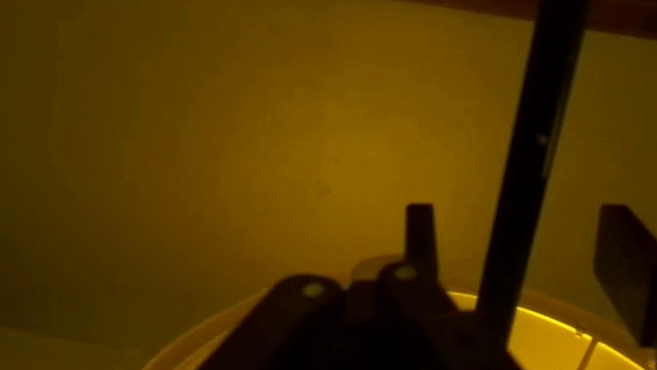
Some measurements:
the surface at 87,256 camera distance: 1.925 meters.
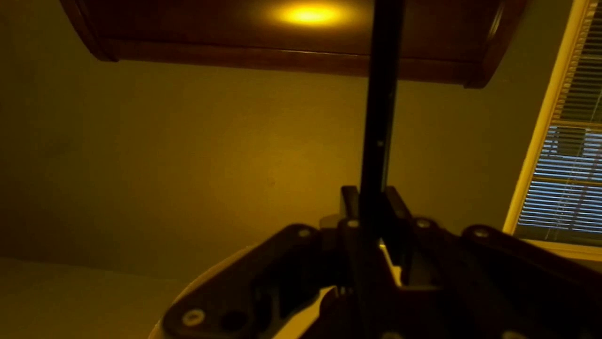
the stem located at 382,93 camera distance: 0.130 meters.
